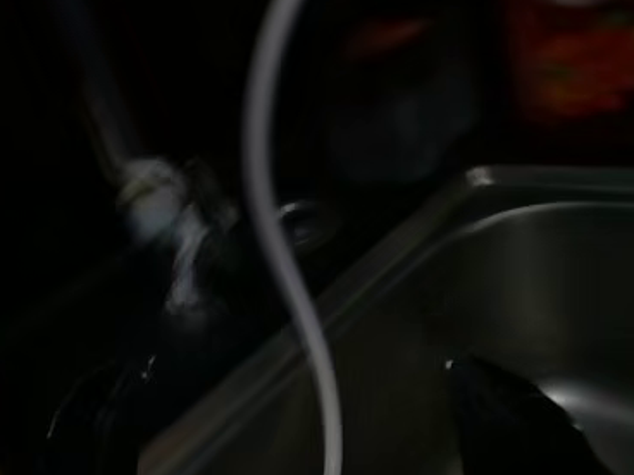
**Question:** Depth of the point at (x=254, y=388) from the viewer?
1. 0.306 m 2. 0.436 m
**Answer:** 2. 0.436 m

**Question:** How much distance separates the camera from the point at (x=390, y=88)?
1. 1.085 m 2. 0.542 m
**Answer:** 2. 0.542 m

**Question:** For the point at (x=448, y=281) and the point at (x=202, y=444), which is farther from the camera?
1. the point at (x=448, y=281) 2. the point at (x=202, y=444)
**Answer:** 1. the point at (x=448, y=281)

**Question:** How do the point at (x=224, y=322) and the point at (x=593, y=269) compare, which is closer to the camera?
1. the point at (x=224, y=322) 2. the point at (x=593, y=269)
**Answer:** 1. the point at (x=224, y=322)

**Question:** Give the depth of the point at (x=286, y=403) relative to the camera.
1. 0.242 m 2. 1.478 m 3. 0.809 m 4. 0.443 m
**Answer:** 4. 0.443 m

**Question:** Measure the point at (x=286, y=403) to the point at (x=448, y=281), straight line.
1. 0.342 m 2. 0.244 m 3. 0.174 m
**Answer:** 3. 0.174 m

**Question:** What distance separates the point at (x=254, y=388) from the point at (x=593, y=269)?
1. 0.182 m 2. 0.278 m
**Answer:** 2. 0.278 m

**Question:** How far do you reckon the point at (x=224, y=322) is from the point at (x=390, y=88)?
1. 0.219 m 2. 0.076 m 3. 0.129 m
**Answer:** 1. 0.219 m

